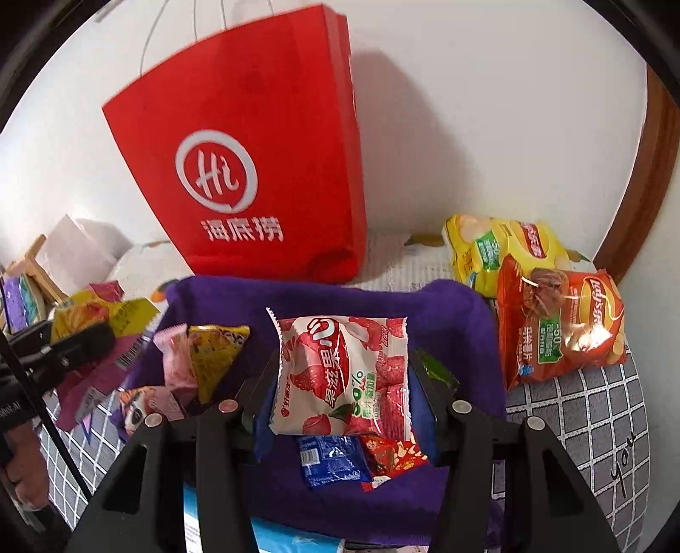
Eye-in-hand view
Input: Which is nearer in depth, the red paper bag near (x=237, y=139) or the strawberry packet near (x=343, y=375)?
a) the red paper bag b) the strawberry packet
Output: b) the strawberry packet
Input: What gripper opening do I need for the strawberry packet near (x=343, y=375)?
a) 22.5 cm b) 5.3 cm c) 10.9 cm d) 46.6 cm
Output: b) 5.3 cm
